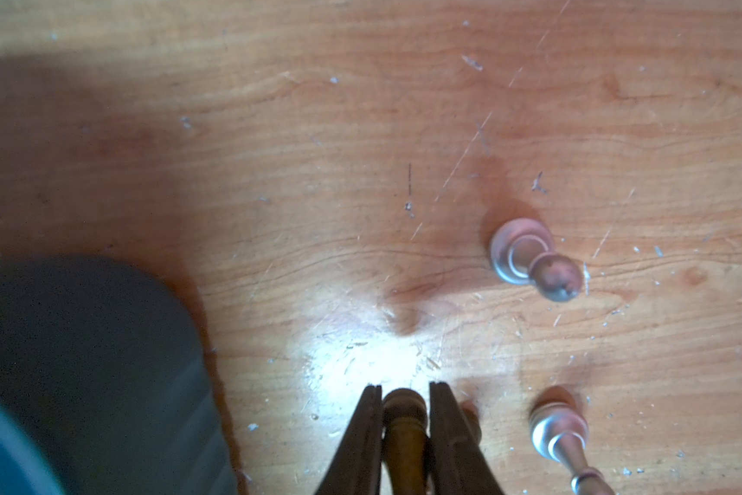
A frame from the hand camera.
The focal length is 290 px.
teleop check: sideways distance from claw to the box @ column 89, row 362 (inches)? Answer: left 3.4 inches
